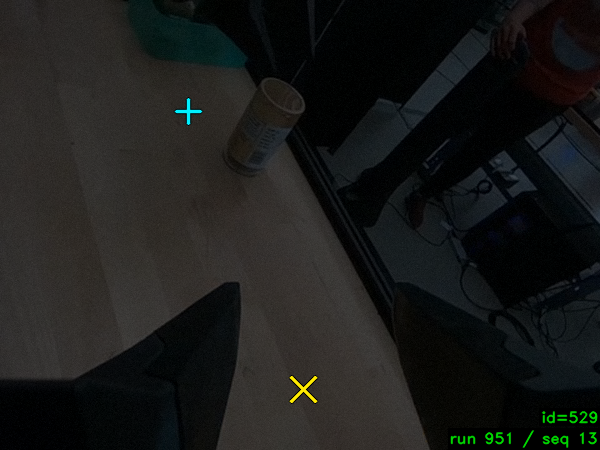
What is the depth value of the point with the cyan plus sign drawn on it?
The depth is 21.1 in.
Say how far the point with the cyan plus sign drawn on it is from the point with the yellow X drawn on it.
14.8 in or so.
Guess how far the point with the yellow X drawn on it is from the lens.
Around 15.2 in.
